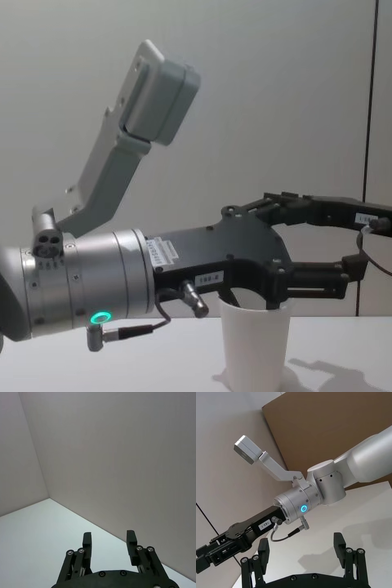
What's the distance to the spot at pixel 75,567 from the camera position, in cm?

Roughly 14.9 cm from the viewpoint.

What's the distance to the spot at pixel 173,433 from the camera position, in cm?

Roughly 24.7 cm from the viewpoint.

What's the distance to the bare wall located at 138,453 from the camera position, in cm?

Roughly 31.2 cm from the viewpoint.

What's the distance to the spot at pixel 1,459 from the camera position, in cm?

Roughly 63.2 cm from the viewpoint.

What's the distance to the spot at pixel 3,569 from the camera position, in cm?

Roughly 45.1 cm from the viewpoint.

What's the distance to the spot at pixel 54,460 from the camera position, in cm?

Roughly 61.4 cm from the viewpoint.

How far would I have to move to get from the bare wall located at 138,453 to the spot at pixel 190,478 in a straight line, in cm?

Best guess: 10.5 cm.

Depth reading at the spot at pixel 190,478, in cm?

Looks like 25.4 cm.

